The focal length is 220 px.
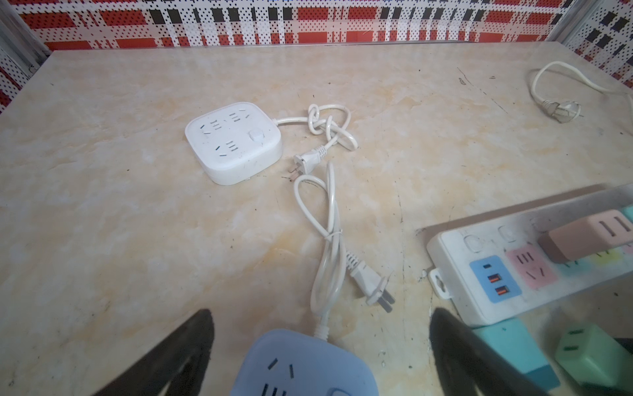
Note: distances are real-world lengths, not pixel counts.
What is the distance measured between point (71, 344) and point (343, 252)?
0.23m

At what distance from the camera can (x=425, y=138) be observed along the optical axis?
336 mm

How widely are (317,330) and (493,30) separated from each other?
0.80 meters

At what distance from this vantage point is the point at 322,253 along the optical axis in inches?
9.07

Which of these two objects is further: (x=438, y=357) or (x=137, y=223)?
(x=137, y=223)

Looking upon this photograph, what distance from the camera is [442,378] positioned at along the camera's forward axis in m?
0.09

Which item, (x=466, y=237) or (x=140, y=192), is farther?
(x=140, y=192)

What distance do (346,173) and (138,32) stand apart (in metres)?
0.50

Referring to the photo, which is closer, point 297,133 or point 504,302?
point 504,302

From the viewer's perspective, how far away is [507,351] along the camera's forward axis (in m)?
0.17

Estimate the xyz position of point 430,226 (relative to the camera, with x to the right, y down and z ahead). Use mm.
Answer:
(127, 34, 257)

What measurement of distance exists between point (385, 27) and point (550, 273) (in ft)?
1.84

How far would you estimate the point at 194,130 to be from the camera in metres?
0.27

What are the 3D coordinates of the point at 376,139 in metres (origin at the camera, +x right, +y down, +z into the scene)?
(0.083, -0.077, 0.328)

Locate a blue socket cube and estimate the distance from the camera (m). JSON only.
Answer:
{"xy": [308, 363], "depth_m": 0.156}

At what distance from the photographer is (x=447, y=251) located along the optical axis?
8.26 inches

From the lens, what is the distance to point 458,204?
275 mm

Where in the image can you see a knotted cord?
[329, 126]

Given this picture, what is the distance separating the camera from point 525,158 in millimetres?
328
